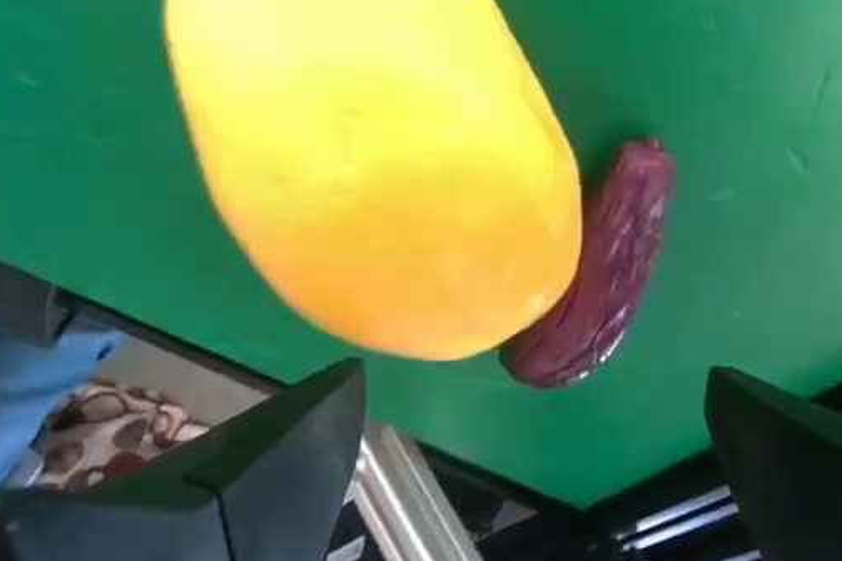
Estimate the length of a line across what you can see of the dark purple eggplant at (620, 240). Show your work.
Real span: about 5.4 cm
Opposite edges: (537, 386), (669, 156)
Span in the image = sqrt((669 - 537)^2 + (386 - 156)^2) = 265 px
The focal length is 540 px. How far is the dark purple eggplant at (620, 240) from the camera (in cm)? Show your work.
Distance from the camera = focal length * real span / span in the image = 540 * 5.4 / 265 = 11.0 cm
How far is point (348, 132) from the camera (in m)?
0.07
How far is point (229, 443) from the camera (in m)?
0.07
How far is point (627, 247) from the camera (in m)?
0.10
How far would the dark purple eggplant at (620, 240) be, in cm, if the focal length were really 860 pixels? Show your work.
Distance from the camera = focal length * real span / span in the image = 860 * 5.4 / 265 = 17.5 cm
